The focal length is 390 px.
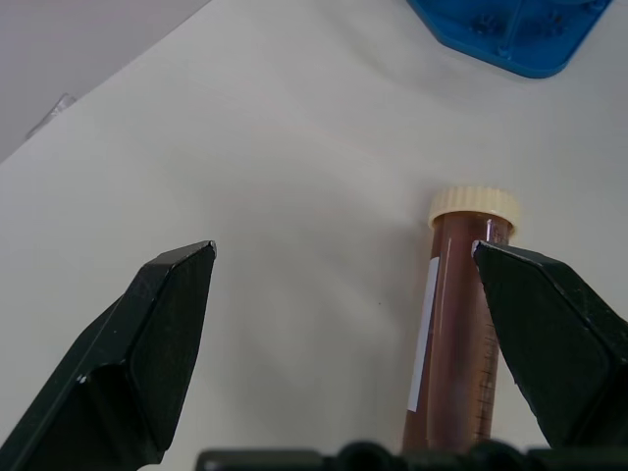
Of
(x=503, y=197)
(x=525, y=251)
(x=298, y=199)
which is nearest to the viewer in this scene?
(x=525, y=251)

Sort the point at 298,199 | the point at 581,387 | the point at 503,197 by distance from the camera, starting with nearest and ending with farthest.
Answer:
the point at 581,387 < the point at 503,197 < the point at 298,199

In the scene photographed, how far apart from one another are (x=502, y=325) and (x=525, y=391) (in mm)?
15

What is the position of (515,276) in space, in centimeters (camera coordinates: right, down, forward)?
(4.4, 0.8, 8.4)

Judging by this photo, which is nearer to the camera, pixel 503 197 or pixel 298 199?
pixel 503 197

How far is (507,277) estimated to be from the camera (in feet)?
0.285

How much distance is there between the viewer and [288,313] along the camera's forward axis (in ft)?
0.534

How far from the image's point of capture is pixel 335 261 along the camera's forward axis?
17.1cm

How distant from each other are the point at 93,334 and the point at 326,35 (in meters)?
0.218

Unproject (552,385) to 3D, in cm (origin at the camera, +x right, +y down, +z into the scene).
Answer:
(4.4, 2.8, 7.1)

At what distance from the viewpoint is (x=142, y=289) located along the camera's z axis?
70 mm

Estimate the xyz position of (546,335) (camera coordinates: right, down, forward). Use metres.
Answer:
(0.044, 0.019, 0.073)

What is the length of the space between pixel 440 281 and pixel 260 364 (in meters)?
0.077

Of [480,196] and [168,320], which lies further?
[480,196]

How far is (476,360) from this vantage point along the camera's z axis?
0.130 m

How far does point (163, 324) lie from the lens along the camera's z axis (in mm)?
69

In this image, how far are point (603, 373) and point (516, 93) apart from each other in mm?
173

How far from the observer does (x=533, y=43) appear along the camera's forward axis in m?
0.198

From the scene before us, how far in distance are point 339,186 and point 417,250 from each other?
0.048m

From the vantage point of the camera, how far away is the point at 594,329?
0.205ft

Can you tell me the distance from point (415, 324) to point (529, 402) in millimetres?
76

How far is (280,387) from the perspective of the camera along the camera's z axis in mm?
149

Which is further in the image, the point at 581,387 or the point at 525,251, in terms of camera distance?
the point at 525,251
